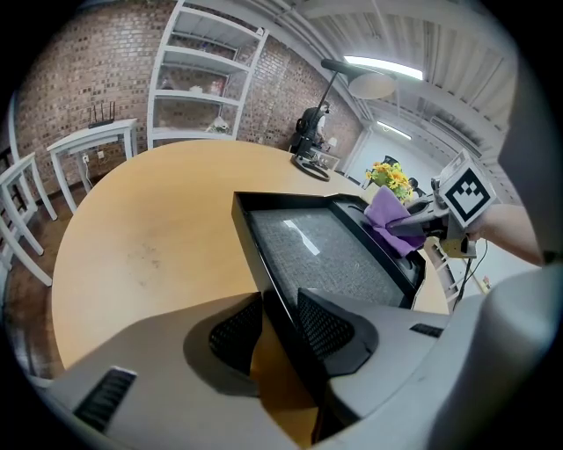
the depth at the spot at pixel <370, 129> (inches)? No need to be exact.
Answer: about 154 in
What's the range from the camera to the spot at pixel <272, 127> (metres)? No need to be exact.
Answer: about 2.22 m
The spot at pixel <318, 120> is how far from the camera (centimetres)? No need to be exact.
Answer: about 197 cm
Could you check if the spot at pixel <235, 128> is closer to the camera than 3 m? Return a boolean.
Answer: true
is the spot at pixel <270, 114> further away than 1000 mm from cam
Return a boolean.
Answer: true
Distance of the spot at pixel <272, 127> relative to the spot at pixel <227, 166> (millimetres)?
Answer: about 2557 mm
